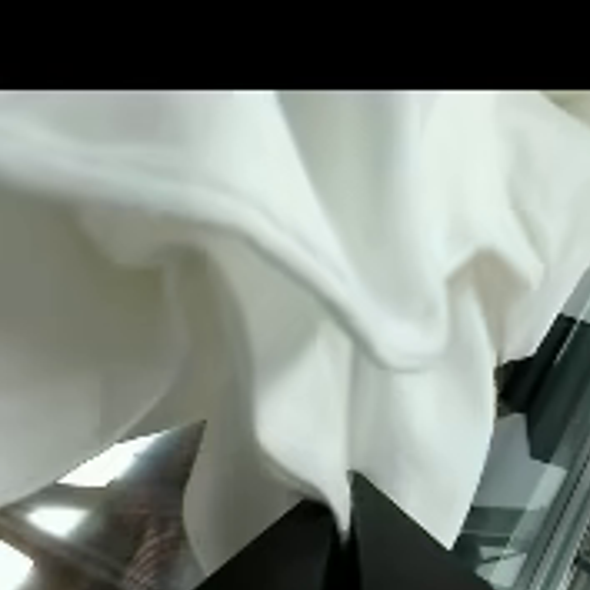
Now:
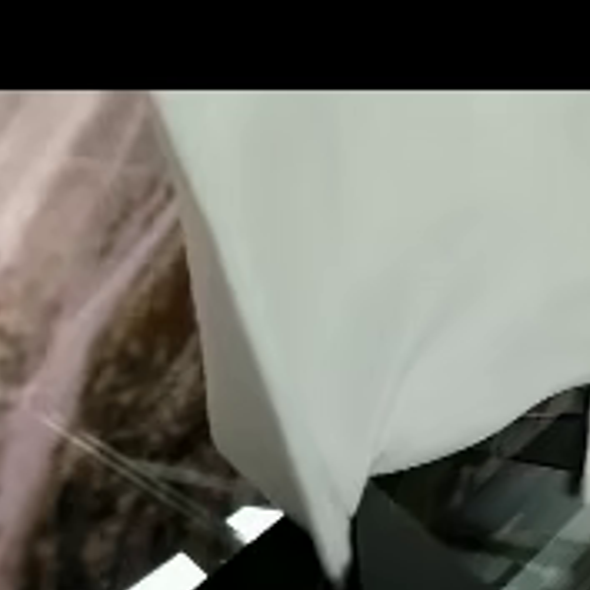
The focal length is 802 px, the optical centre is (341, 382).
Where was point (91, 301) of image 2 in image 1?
out of view
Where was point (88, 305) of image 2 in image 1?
out of view
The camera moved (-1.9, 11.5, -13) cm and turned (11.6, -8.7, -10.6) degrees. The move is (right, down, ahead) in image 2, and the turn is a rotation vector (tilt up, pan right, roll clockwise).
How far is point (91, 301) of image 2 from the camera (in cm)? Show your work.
Match in image 1: out of view, so can't triangulate
Estimated depth ≈ 26.5 cm
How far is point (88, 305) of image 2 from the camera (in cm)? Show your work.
Match in image 1: out of view, so can't triangulate
Estimated depth ≈ 26.5 cm
